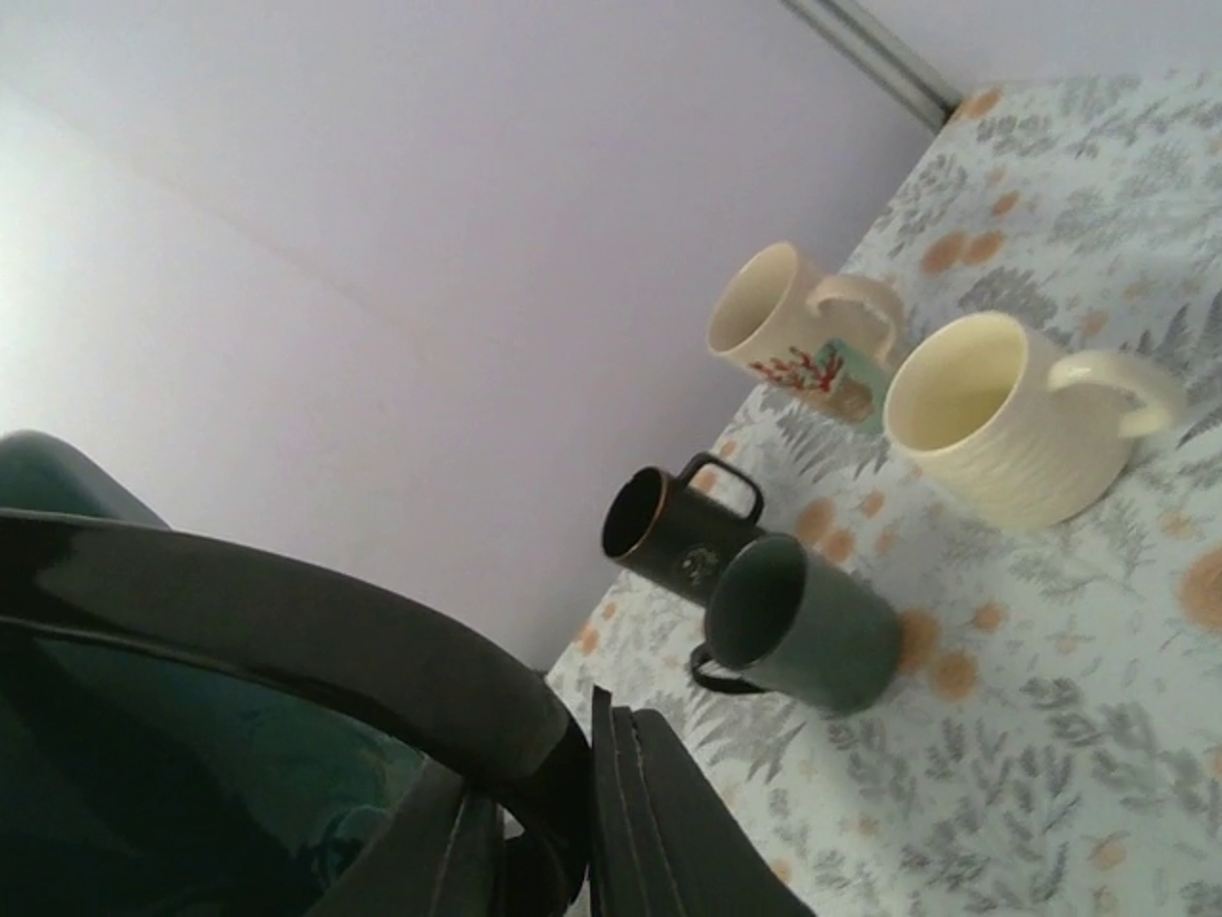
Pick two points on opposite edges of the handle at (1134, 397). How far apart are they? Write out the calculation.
Actual size ≈ 5.9 cm
Opposite edges: (1071, 356), (1174, 424)
Apparent size = sqrt((1174 - 1071)^2 + (424 - 356)^2) = 123 px
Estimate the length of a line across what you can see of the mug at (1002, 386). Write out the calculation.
Actual size ≈ 11.9 cm
Opposite edges: (937, 332), (1113, 479)
Apparent size = sqrt((1113 - 937)^2 + (479 - 332)^2) = 229 px
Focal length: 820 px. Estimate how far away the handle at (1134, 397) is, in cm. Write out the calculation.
Distance from the camera = focal length * actual size / apparent size = 820 * 5.9 / 123 = 39.3 cm
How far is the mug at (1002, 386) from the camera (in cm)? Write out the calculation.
Distance from the camera = focal length * actual size / apparent size = 820 * 11.9 / 229 = 42.6 cm
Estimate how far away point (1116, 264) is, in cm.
49.5
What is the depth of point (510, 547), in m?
0.899
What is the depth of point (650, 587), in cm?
79.1
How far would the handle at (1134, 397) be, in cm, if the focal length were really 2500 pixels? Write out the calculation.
Distance from the camera = focal length * actual size / apparent size = 2500 * 5.9 / 123 = 119.9 cm
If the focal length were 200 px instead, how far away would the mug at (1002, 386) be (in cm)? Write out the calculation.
Distance from the camera = focal length * actual size / apparent size = 200 * 11.9 / 229 = 10.4 cm
